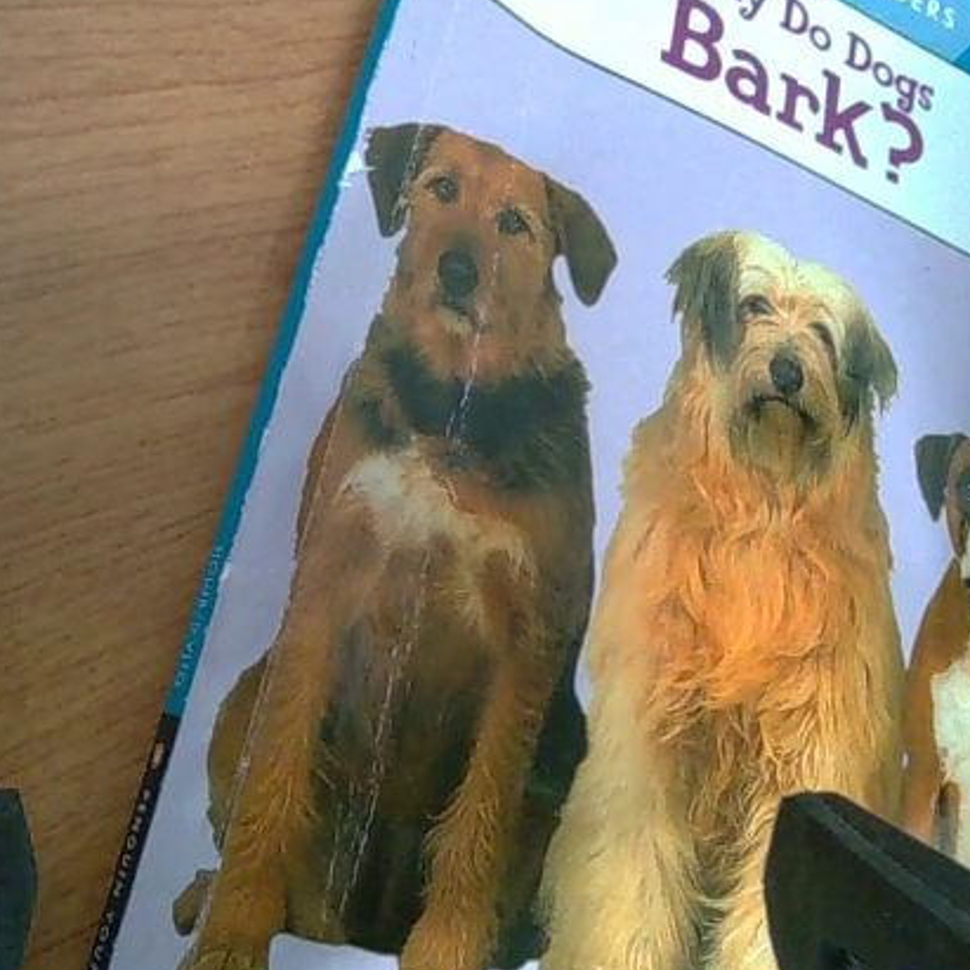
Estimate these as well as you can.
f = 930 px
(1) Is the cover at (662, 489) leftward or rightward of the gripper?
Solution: right
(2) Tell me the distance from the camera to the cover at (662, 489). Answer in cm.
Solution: 13.9
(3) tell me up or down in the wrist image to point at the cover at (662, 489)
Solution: up
